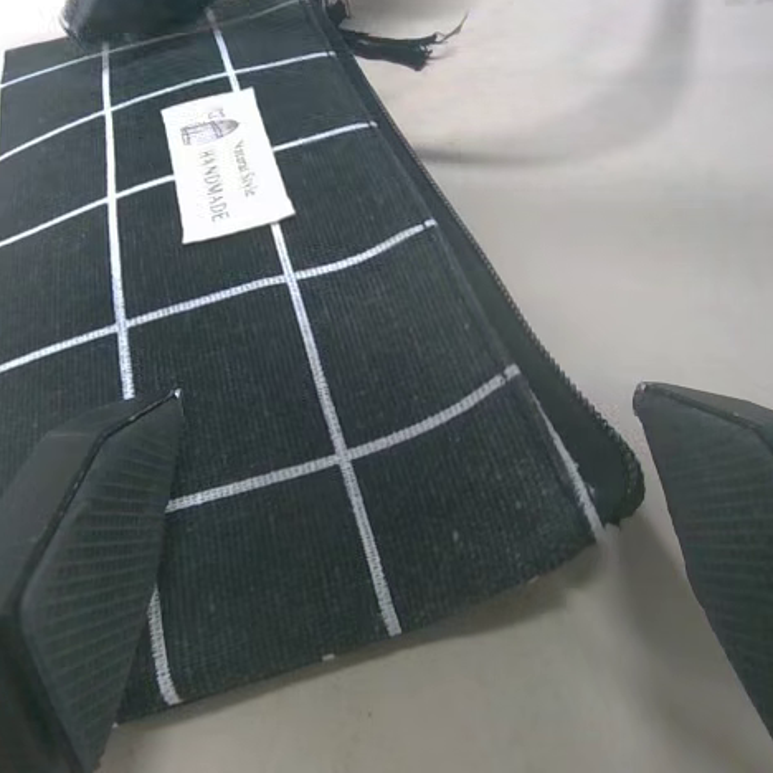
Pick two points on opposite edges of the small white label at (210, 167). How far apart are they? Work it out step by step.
Actual size ≈ 2.3 cm
Edge pixels: (174, 177), (274, 152)
Size in pixels = sqrt((274 - 174)^2 + (177 - 152)^2) = 103 px
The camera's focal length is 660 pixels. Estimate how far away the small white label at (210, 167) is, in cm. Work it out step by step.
Depth = focal length * actual size / size in pixels = 660 * 2.3 / 103 = 14.7 cm
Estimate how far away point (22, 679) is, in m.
0.056
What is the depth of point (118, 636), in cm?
7.3
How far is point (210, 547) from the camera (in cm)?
9.8
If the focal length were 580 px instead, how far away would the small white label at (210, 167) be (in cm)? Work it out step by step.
Depth = focal length * actual size / size in pixels = 580 * 2.3 / 103 = 13.0 cm
